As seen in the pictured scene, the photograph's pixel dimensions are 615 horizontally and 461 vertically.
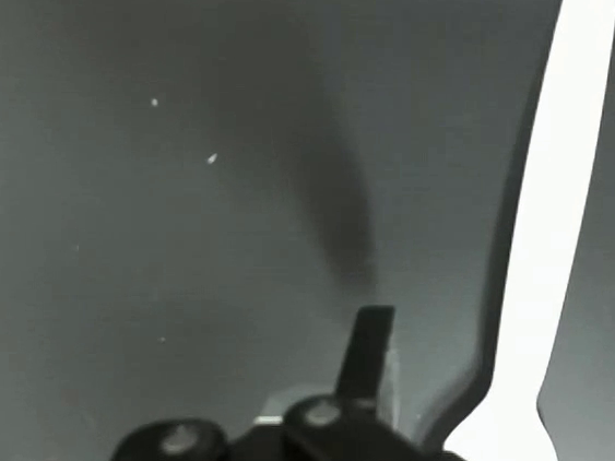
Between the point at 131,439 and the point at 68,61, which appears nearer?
the point at 131,439

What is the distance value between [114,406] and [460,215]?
9.1 centimetres

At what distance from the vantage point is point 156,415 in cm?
19.3

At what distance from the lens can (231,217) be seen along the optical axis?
6.93 inches

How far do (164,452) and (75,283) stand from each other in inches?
3.35

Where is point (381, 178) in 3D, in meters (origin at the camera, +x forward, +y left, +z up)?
(0.168, -0.016, 0.011)

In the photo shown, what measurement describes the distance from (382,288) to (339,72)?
4.7cm

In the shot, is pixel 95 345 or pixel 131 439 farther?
pixel 95 345

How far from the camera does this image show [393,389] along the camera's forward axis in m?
0.153

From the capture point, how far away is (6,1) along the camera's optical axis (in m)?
0.170

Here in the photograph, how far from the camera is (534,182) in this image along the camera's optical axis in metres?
0.161

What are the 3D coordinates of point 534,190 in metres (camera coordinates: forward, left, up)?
(0.161, -0.047, 0.008)

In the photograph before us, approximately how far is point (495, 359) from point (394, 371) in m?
0.036

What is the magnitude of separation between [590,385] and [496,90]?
0.233ft

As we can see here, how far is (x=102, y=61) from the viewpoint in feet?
0.559

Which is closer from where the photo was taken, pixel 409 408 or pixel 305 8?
pixel 305 8

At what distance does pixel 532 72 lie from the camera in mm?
157

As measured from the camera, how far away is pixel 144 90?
0.171m

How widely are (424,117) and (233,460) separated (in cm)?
8.0

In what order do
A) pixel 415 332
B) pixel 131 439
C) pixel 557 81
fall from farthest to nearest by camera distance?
pixel 415 332 > pixel 557 81 > pixel 131 439

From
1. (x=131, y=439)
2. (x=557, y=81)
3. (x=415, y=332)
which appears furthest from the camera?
(x=415, y=332)

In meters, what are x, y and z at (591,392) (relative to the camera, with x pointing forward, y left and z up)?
(0.175, -0.065, -0.037)

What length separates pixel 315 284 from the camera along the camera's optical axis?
0.178 metres
